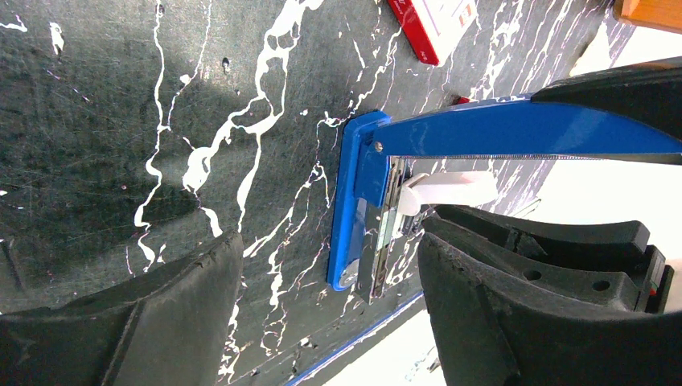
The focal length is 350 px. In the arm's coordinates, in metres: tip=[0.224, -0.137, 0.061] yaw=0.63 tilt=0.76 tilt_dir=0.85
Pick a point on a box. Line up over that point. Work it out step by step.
Box: at (437, 20)
Going straight down, the gripper lands at: (264, 183)
Error right in the picture ≈ 0.105 m
Error up in the picture ≈ 0.062 m
Picture right, in the arm's axes = (cos(yaw), sin(yaw)) = (cos(0.63), sin(0.63)) = (0.808, 0.589)
Picture up, in the arm's axes = (-sin(yaw), cos(yaw)) = (-0.589, 0.808)
Move = error right × picture right + error up × picture up = 0.105 × (0.808, 0.589) + 0.062 × (-0.589, 0.808) = (0.048, 0.112) m
Goal = tip + move = (0.224, -0.137) + (0.048, 0.112) = (0.272, -0.025) m
Distance to move = √(0.048² + 0.112²) = 0.122 m
Lined up already (within 0.02 m)? 0.122 ≥ 0.02, so no
